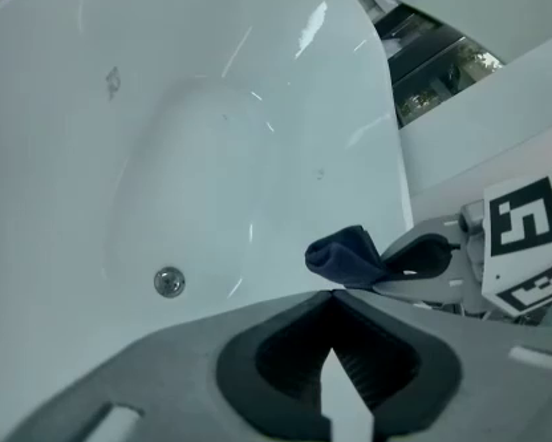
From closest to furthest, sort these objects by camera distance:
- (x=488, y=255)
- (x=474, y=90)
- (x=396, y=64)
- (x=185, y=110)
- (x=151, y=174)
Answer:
(x=488, y=255), (x=474, y=90), (x=151, y=174), (x=185, y=110), (x=396, y=64)

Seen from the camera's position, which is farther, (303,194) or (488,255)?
(303,194)

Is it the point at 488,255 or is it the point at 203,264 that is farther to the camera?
the point at 203,264

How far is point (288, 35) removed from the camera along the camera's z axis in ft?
1.881

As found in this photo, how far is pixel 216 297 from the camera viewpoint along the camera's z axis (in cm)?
49.8

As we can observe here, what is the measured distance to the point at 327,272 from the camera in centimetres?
20.8

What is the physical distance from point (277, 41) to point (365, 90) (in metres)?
0.407

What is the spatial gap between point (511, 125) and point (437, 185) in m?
0.199

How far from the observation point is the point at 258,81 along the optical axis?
687mm

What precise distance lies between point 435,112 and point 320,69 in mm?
457

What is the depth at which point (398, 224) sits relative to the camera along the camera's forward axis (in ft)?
0.973

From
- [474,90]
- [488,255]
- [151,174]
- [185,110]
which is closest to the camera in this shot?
[488,255]

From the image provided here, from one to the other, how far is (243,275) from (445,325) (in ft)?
1.717

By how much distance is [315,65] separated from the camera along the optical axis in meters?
0.604

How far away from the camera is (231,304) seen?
0.505 metres

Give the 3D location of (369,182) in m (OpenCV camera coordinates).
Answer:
(0.192, -0.079, 0.378)

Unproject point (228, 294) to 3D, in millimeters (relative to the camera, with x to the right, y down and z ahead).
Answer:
(-122, 183, 514)

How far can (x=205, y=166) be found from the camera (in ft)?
1.931

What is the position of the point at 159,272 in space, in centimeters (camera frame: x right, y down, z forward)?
(-26.9, 12.0, 45.7)

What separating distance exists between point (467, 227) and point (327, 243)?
144 millimetres

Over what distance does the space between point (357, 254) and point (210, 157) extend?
546mm

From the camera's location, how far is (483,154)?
0.763 ft
